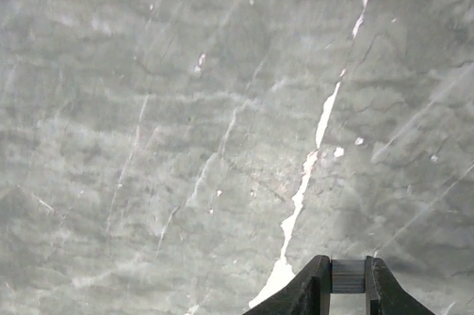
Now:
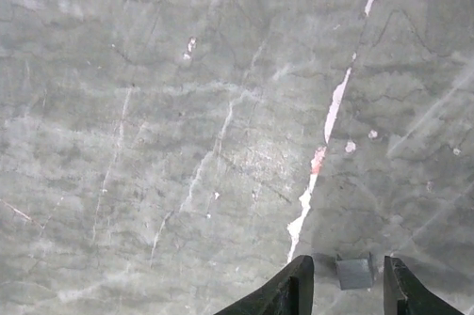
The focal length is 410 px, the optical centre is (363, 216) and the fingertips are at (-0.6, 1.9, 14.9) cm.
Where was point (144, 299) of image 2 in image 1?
[150, 287]
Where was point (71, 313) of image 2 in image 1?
[83, 299]
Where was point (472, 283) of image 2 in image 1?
[450, 282]
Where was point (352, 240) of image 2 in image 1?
[340, 237]
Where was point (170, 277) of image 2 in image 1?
[174, 268]
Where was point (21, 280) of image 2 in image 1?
[40, 266]
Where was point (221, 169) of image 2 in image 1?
[224, 169]
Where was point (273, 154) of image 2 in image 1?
[270, 157]
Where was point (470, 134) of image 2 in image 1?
[446, 143]
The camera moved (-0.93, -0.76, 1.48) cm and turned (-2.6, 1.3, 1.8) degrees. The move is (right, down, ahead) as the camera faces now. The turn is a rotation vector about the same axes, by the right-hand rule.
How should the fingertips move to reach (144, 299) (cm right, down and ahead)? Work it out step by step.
Same point in image 1: (150, 287)
Lens distortion: small
Corrected for the turn = (150, 287) rotated by (2.6, -1.3, -1.8) degrees = (142, 276)
Parallax in y = 276 - 299 = -23 px
Pixels from centre = 276 - 216 = 60 px
Depth = (focal length * move down - pixels from centre * move ahead) / parallax = (410 * (-0.76) - 60 * 1.48) / (-23) = (-311.6 - 88.8) / (-23) = -400.4 / (-23) = 17.4 cm
Right of the camera = (x - centre x) * depth / focal length = (144 - 363) * 17.4 / 410 = -9.3 cm
Down from the camera = (y - centre y) * depth / focal length = (299 - 216) * 17.4 / 410 = 3.5 cm
From the fingertips = (right, down, depth) - fingertips = (-9.3, 3.5, 17.4) - (-0.6, 1.9, 14.9) = (-8.7, 1.6, 2.5) cm
Between the fingers? no
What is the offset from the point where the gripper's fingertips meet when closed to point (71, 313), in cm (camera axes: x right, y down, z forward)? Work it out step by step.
Same point in image 1: (83, 299)
Lens distortion: small
Corrected for the turn = (83, 299) rotated by (2.6, -1.3, -1.8) degrees = (74, 290)
Parallax in y = 290 - 313 = -23 px
Pixels from centre = 290 - 216 = 74 px
Depth = (focal length * move down - pixels from centre * move ahead) / parallax = (410 * (-0.76) - 74 * 1.48) / (-23) = (-311.6 - 109.52) / (-23) = -421.12 / (-23) = 18.3 cm
Right of the camera ~ -13.2 cm
Down from the camera ~ 4.4 cm
From the fingertips = (right, down, depth) - fingertips = (-13.2, 4.4, 18.3) - (-0.6, 1.9, 14.9) = (-12.6, 2.5, 3.4) cm
Between the fingers? no
